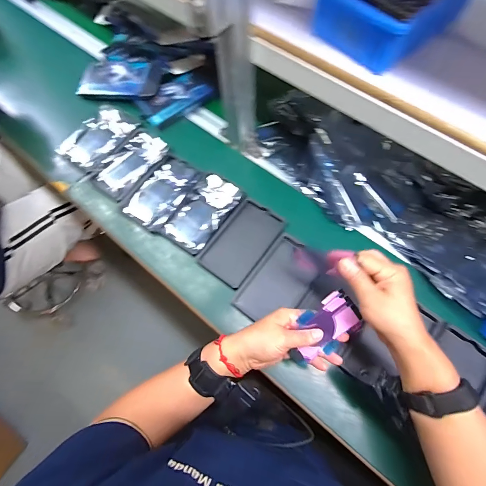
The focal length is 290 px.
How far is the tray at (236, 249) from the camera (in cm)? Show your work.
Edges: (268, 210), (215, 277)
Physical size ≈ 15.4 cm
Size in the image = sqrt((268 - 215)^2 + (277 - 210)^2) = 85 px
Depth = focal length * physical size / size in the image = 290 * 15.4 / 85 = 52.5 cm
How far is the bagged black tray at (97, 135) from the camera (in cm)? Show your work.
Edges: (70, 163), (125, 112)
Physical size ≈ 15.8 cm
Size in the image = sqrt((125 - 70)^2 + (163 - 112)^2) = 75 px
Depth = focal length * physical size / size in the image = 290 * 15.8 / 75 = 61.1 cm
